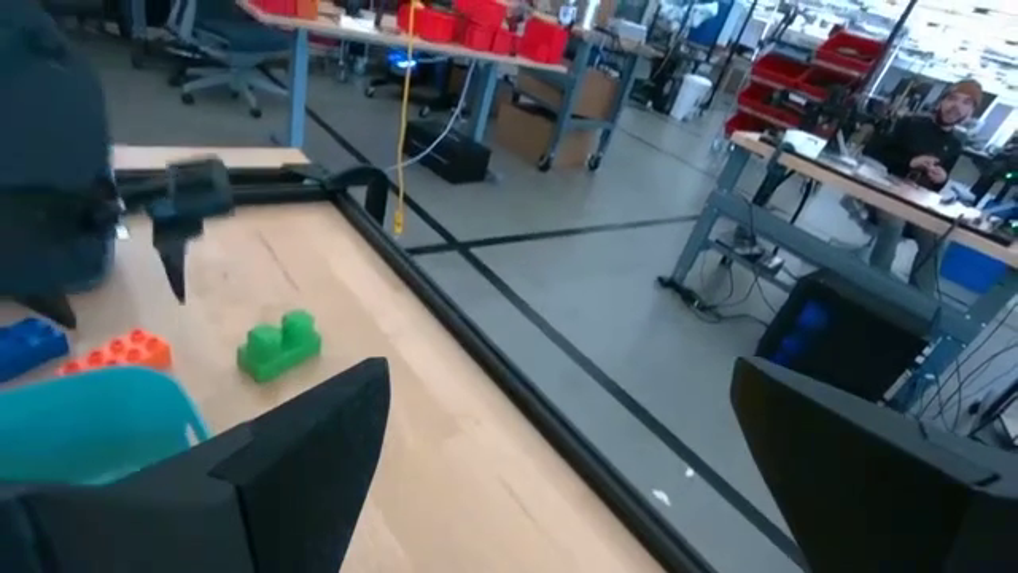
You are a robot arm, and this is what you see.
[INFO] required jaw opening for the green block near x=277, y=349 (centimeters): 4.2
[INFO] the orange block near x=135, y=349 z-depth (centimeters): 39.0
